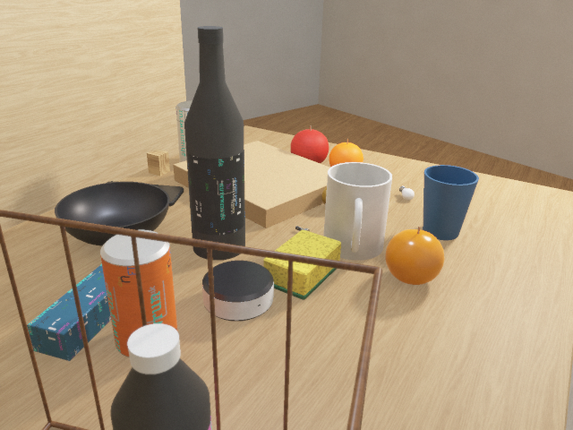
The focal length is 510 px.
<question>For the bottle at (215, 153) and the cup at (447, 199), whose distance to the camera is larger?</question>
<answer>cup</answer>
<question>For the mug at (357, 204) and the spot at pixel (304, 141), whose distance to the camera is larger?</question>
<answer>spot at pixel (304, 141)</answer>
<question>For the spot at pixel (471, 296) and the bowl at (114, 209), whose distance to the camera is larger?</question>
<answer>bowl at (114, 209)</answer>
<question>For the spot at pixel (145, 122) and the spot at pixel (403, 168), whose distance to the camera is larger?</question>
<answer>spot at pixel (145, 122)</answer>
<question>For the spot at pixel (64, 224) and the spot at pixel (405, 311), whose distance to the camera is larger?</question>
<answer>spot at pixel (405, 311)</answer>
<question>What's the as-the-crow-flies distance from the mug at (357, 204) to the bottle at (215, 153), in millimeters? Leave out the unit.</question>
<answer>192</answer>
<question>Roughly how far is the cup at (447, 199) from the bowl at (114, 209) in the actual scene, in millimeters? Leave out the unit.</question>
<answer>511</answer>
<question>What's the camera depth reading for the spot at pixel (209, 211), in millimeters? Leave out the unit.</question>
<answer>671</answer>
